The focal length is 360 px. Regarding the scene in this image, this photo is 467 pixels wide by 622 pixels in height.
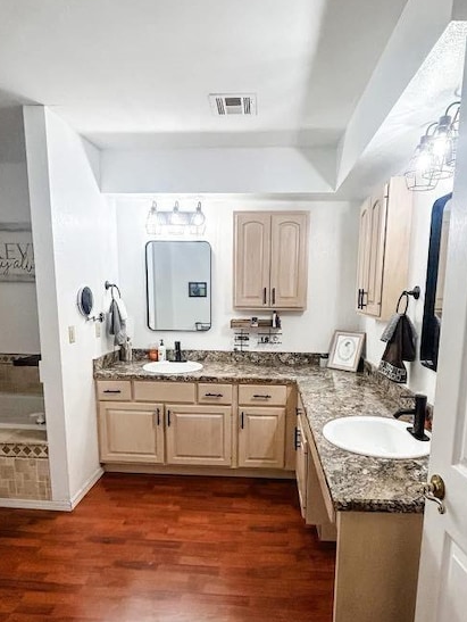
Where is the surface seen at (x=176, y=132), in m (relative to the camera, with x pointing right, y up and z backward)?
(-0.38, 1.17, -2.63)

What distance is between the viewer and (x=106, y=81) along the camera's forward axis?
2.03 metres

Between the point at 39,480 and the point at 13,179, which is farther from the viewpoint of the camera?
the point at 13,179

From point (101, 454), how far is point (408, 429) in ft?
7.58

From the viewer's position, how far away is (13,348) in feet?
10.8

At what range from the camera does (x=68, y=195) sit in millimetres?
2530

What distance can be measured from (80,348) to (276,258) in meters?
1.66

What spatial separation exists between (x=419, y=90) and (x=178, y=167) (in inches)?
74.7

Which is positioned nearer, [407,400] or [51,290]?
[407,400]

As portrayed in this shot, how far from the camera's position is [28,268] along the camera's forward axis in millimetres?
3242

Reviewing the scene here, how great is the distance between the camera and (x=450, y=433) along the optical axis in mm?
884

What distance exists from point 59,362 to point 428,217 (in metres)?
2.28

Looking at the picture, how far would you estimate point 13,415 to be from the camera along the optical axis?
10.6 feet

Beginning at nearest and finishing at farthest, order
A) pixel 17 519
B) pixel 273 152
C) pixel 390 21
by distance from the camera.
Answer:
pixel 390 21 → pixel 17 519 → pixel 273 152

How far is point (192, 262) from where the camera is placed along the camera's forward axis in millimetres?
3226

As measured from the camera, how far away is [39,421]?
2.74 meters

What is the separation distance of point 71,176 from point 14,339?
5.32 ft

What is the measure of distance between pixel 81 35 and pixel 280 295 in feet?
6.52

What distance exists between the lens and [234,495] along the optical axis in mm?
2573

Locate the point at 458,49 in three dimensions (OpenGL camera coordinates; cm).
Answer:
(66, 74, -114)

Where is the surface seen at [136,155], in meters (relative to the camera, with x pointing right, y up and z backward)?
(-0.73, 1.15, -2.96)

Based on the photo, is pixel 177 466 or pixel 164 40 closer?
pixel 164 40

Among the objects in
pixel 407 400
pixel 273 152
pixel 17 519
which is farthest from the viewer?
pixel 273 152
